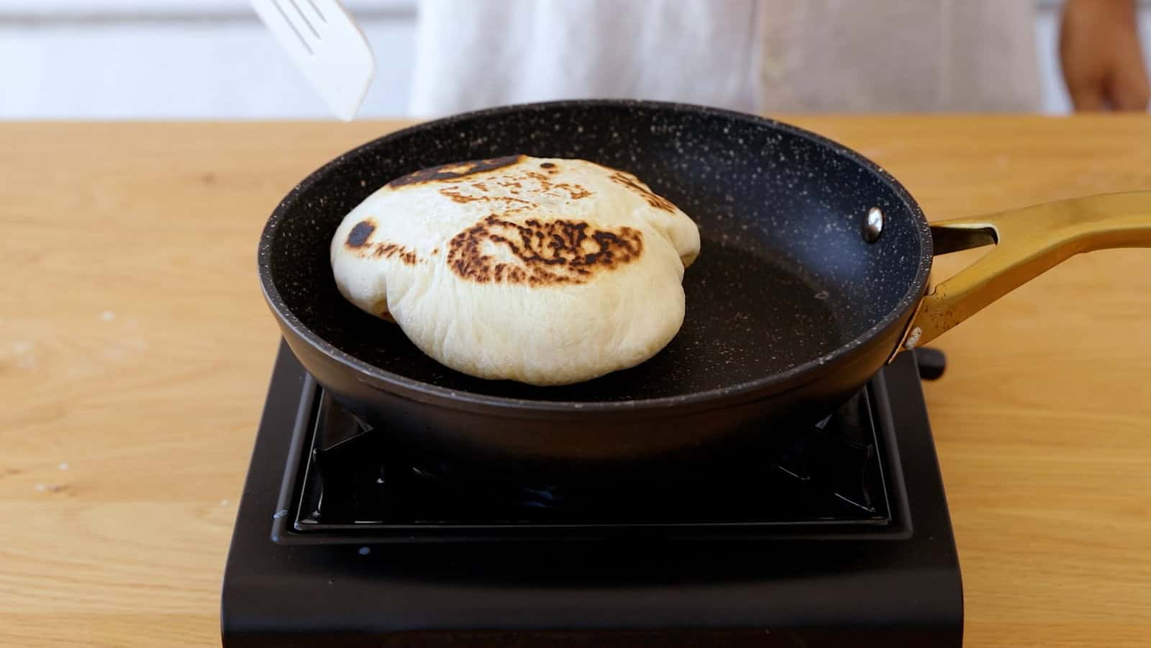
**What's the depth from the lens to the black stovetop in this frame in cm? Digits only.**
67.2

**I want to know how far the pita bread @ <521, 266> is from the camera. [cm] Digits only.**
70.0

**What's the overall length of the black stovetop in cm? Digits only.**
30.0

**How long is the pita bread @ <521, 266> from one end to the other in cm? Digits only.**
15.6

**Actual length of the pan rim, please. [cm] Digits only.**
26.1

